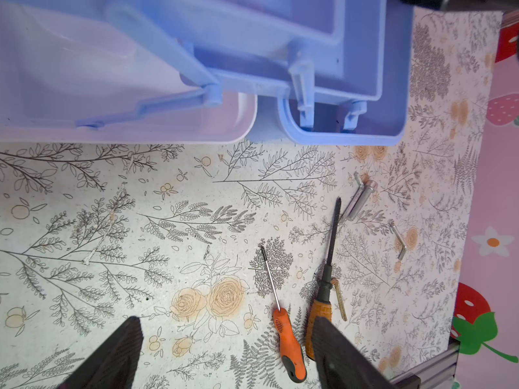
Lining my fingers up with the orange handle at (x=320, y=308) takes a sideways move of 5 inches to the right.
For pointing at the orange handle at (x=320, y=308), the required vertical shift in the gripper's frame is down.
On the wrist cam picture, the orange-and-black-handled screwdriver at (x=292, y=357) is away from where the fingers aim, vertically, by 7 inches down.
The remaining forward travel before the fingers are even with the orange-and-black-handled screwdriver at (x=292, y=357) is 3 inches.
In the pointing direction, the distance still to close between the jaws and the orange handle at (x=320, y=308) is 5 inches.
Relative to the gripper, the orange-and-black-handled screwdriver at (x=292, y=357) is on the right.
